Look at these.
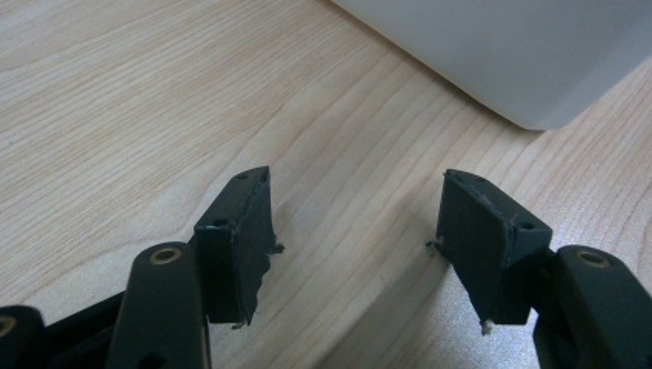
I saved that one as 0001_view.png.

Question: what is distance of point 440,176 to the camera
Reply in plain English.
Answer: The estimated depth of point 440,176 from the camera is 11.7 centimetres.

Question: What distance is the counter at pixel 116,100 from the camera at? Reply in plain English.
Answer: From the viewpoint of this photo, the counter at pixel 116,100 is 13.0 centimetres away.

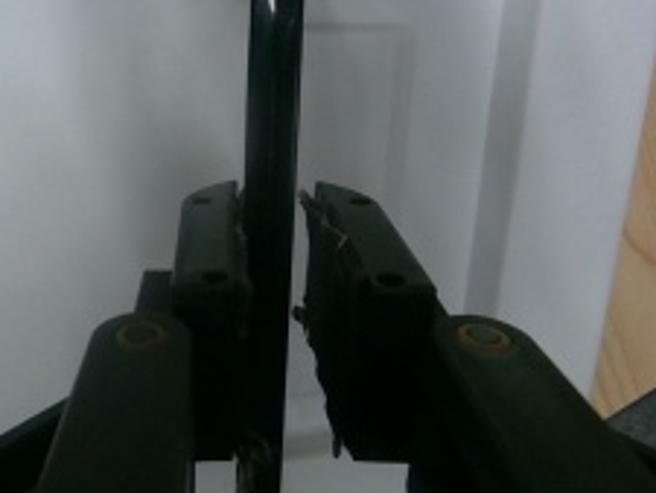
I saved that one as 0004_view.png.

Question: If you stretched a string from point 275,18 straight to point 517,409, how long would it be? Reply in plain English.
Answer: Measured point to point, point 275,18 and point 517,409 are 5.3 centimetres apart.

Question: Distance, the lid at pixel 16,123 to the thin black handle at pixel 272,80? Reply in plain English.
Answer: Straight-line distance, the lid at pixel 16,123 to the thin black handle at pixel 272,80: 7.5 centimetres.

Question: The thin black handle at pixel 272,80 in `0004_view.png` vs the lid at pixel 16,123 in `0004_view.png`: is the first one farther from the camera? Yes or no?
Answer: No.

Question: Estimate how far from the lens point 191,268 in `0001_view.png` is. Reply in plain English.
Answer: The depth of point 191,268 in `0001_view.png` is 6.1 centimetres.

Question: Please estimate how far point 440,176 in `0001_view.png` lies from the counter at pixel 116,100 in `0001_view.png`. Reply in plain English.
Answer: A straight line from point 440,176 in `0001_view.png` to the counter at pixel 116,100 in `0001_view.png` would be 12.6 centimetres long.

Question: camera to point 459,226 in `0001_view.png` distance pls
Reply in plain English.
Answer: The camera is separated from point 459,226 in `0001_view.png` by 8.3 centimetres.

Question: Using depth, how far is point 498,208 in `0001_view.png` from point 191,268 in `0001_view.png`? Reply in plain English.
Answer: Going straight from point 498,208 in `0001_view.png` to point 191,268 in `0001_view.png` covers 6.3 centimetres.

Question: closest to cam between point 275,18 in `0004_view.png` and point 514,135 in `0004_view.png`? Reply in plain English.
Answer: Weighing point 275,18 in `0004_view.png` against point 514,135 in `0004_view.png` for camera distance, the nearer is point 275,18 in `0004_view.png`.

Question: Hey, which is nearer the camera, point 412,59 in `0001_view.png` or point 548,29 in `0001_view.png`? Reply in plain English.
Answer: Comparing point 412,59 in `0001_view.png` with point 548,29 in `0001_view.png`, the nearer to the camera is point 548,29 in `0001_view.png`.

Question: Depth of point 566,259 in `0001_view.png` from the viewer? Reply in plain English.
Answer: The camera sees point 566,259 in `0001_view.png` at a depth of 6.2 centimetres.

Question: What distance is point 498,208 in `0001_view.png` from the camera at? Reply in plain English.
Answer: Point 498,208 in `0001_view.png` lies at roughly 7.1 centimetres from the camera.

